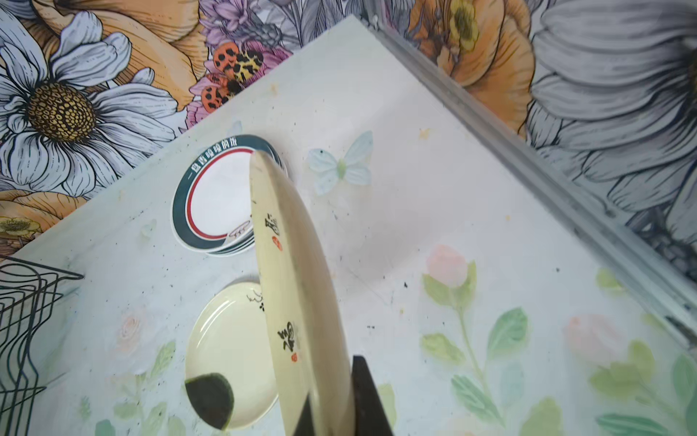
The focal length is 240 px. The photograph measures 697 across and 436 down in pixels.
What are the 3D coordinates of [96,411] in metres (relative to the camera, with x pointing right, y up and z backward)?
(-0.350, -0.240, -0.346)

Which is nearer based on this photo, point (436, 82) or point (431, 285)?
point (431, 285)

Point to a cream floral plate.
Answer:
(294,302)

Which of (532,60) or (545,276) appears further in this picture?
(532,60)

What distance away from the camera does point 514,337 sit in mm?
236

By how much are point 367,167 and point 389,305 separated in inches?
7.04

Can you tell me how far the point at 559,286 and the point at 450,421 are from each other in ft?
0.531

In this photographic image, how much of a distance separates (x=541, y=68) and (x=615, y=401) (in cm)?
31.0

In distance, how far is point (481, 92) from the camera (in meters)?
0.365

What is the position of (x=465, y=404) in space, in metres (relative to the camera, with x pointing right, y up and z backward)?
(0.117, -0.153, -0.230)

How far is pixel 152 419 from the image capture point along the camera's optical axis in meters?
0.316

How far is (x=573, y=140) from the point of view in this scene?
0.282 meters

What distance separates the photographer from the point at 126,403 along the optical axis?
33.5 centimetres

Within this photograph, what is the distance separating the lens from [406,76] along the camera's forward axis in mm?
382

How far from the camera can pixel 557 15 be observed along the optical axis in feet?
0.768

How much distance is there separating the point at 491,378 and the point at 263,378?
24.3cm

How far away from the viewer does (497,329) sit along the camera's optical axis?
0.242 metres

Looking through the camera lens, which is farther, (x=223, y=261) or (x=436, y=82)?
(x=436, y=82)
